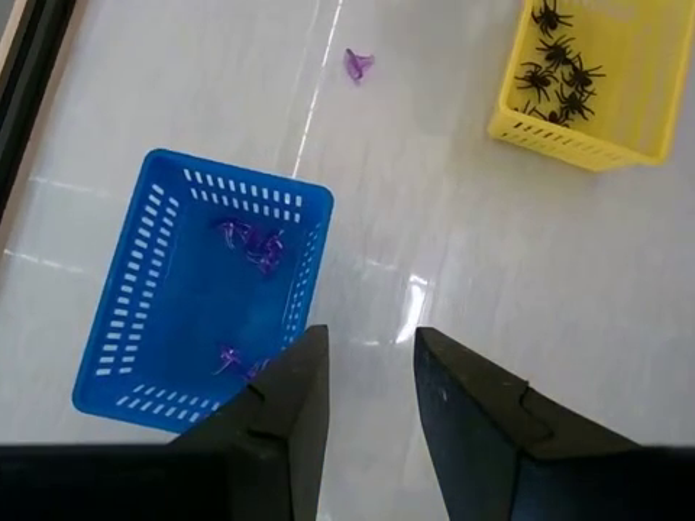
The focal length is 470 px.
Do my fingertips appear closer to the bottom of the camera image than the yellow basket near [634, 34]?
Yes
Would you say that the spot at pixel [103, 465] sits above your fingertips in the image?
No
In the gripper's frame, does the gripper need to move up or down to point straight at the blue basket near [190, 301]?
Down
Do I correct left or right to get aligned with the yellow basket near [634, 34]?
Right
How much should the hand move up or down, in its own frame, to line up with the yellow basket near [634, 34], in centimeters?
Up 10.1cm
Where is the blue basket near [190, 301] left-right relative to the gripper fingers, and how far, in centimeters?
Left 10.5cm
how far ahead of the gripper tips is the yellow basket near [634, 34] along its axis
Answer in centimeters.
Approximately 29.8cm
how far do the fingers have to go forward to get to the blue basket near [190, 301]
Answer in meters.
Approximately 0.190m
